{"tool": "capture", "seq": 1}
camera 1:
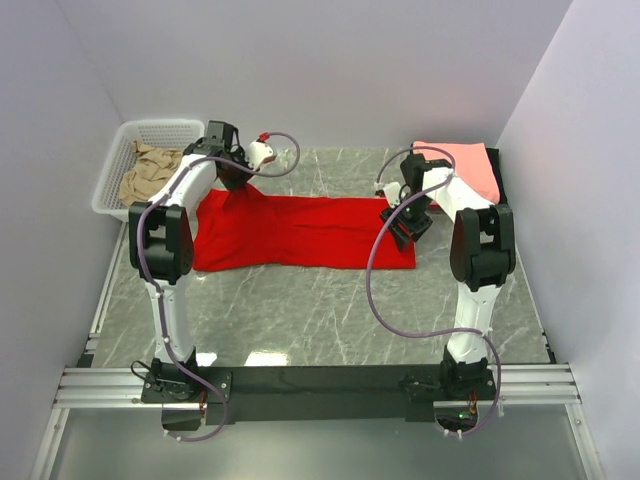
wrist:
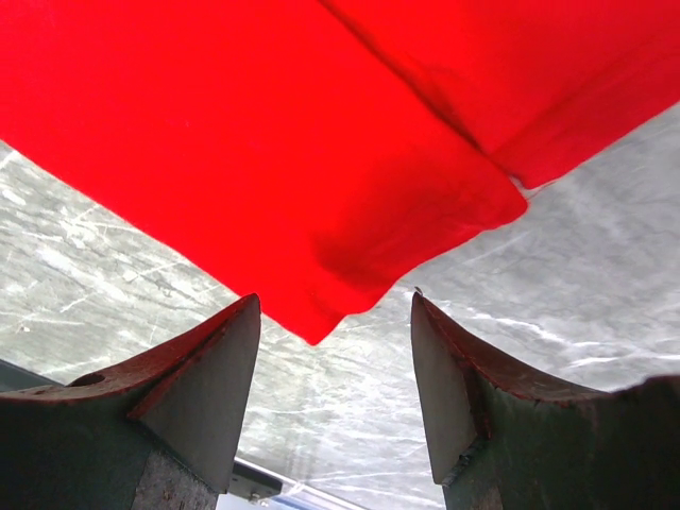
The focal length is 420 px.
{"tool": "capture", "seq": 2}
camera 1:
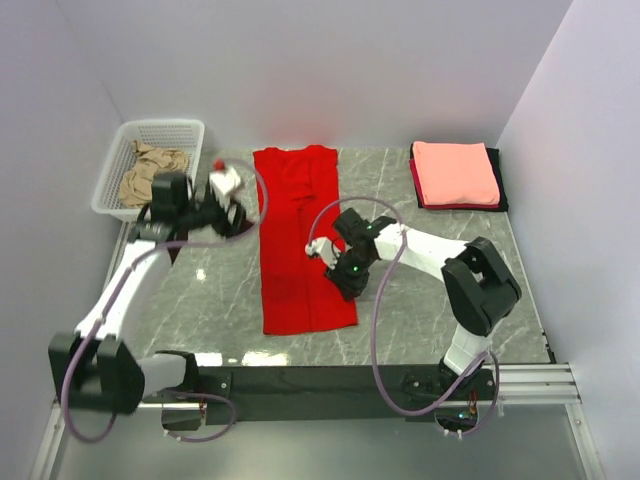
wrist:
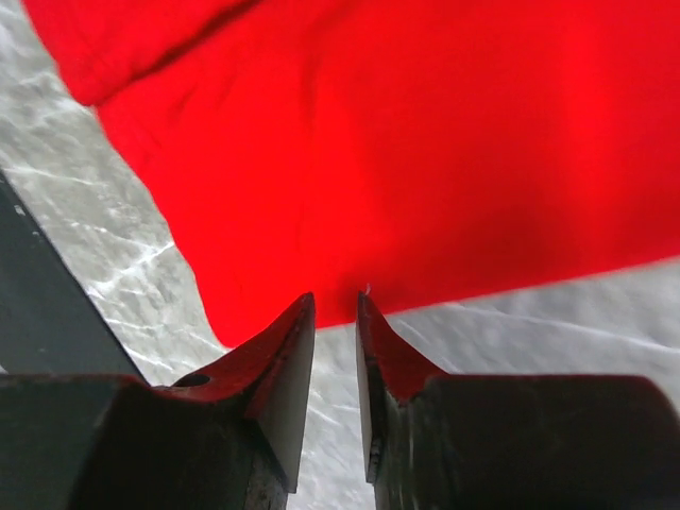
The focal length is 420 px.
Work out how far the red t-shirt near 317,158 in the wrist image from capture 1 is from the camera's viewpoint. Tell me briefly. That's 0.150 metres.
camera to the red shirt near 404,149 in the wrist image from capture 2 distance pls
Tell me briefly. Looks like 0.138 metres.
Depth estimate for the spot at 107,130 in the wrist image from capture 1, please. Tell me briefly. About 0.156 metres.
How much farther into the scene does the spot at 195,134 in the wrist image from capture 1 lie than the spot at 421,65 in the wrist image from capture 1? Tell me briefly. Estimated 0.029 metres.
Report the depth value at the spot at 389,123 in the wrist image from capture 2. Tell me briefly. About 0.135 metres from the camera.
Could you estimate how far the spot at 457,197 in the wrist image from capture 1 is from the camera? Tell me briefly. Roughly 0.148 metres.
